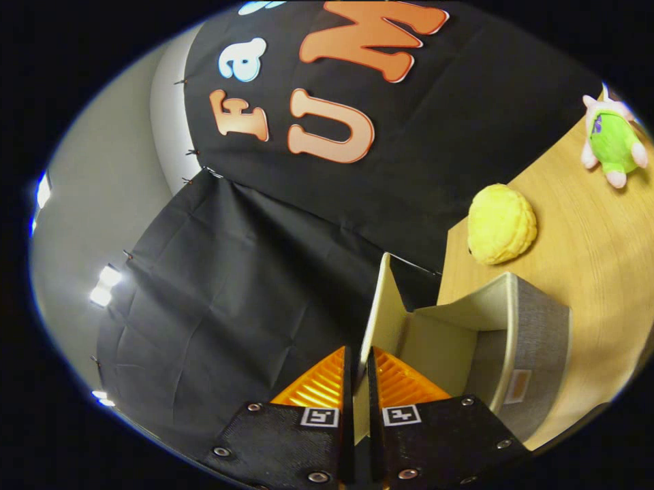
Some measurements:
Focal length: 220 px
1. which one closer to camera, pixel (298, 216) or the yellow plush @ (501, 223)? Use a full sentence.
Out of pixel (298, 216) and the yellow plush @ (501, 223), closest to the camera is the yellow plush @ (501, 223).
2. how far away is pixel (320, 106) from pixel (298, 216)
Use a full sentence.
A straight line from pixel (298, 216) to pixel (320, 106) would be 21.0in long.
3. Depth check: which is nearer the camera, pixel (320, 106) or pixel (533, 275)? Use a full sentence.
From the camera's viewpoint, the closer of pixel (320, 106) and pixel (533, 275) is pixel (533, 275).
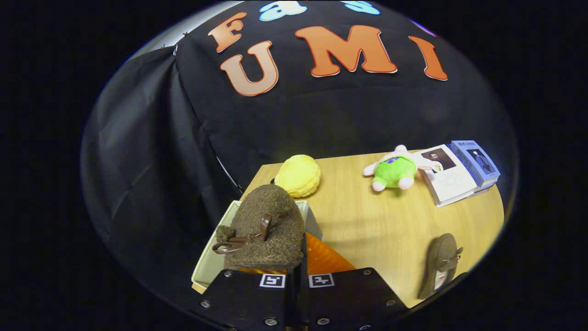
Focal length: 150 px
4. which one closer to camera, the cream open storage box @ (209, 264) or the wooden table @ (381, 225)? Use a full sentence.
Out of the cream open storage box @ (209, 264) and the wooden table @ (381, 225), closest to the camera is the cream open storage box.
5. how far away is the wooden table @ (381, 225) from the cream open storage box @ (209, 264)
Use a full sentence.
A straight line from the cream open storage box @ (209, 264) to the wooden table @ (381, 225) would be 16.5in long.
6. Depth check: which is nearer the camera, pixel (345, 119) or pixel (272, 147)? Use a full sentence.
From the camera's viewpoint, the closer of pixel (345, 119) and pixel (272, 147) is pixel (345, 119).
